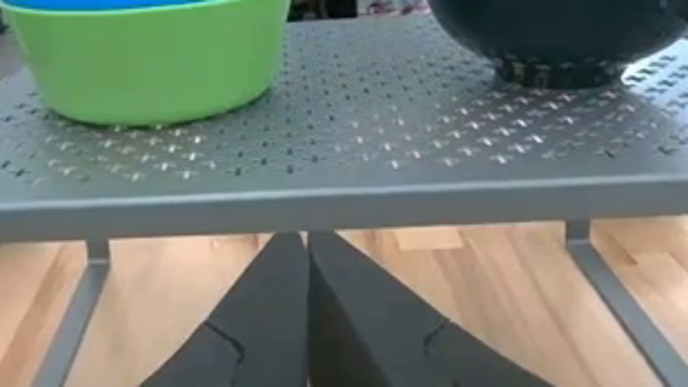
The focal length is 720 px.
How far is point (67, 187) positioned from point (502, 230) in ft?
1.147

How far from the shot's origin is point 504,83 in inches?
11.68

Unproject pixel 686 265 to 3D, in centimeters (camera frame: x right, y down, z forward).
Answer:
(20.1, 4.2, 46.6)

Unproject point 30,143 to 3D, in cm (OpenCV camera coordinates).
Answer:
(-11.3, -1.8, 24.6)

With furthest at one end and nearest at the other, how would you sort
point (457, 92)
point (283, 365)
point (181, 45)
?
point (457, 92) > point (181, 45) > point (283, 365)

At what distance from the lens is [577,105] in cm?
26.8

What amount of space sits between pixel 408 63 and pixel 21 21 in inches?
6.72

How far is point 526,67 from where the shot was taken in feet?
0.887

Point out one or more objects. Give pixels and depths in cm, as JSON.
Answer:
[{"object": "green bowl", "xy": [159, 56], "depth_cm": 23.7}]

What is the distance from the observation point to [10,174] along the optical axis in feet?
0.729

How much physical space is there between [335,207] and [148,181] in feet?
0.190

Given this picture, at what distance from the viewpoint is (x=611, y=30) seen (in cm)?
24.5

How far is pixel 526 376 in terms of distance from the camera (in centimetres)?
6.8

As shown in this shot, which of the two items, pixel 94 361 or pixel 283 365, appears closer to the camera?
pixel 283 365

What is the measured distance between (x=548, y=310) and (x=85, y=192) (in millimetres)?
293

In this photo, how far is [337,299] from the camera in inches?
3.28

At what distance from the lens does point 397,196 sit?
0.208 meters

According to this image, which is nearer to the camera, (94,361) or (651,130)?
(651,130)
